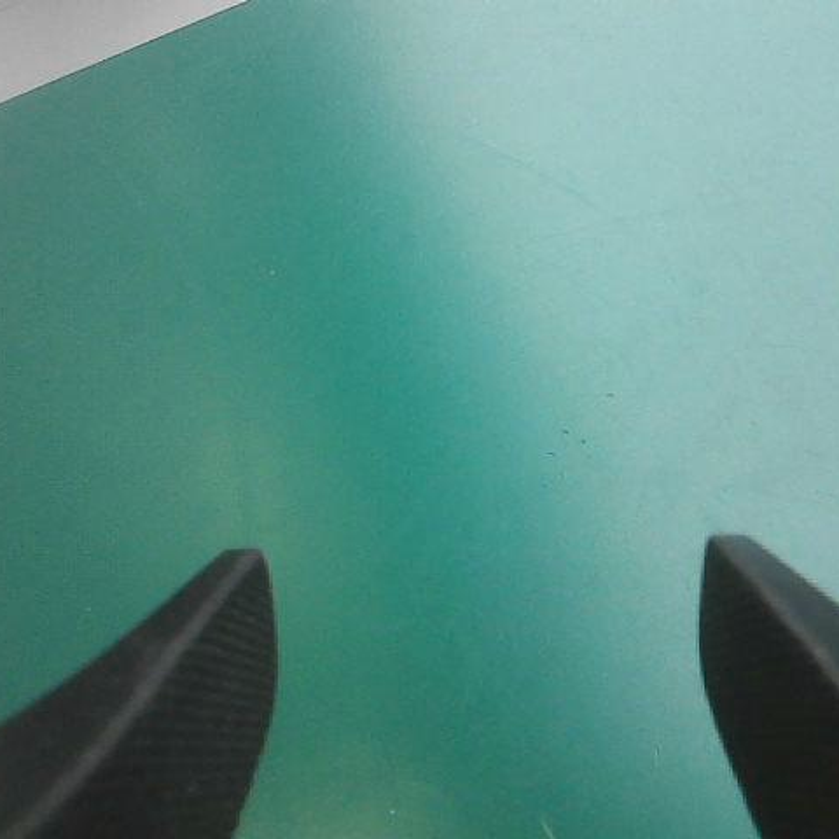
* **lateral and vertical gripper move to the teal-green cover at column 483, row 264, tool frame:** right 1 centimeter and down 4 centimeters
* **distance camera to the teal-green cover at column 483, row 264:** 49 centimeters
